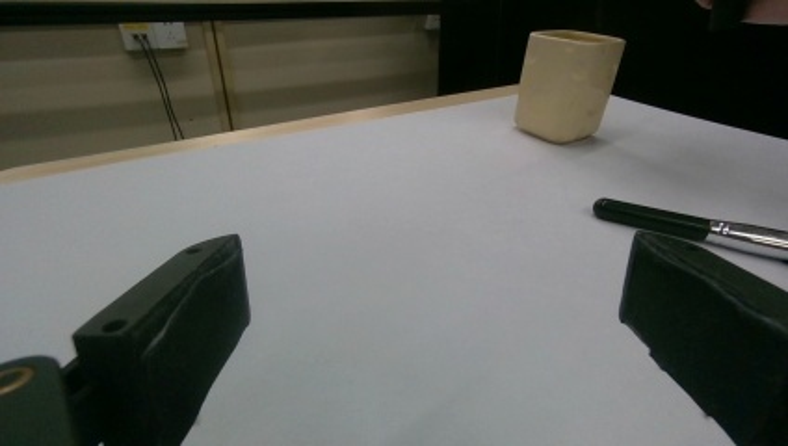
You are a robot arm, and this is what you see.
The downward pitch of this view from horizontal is 32°.
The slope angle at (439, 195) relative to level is 0°.
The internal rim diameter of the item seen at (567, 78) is 8.2 centimetres.
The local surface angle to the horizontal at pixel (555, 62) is 90°.
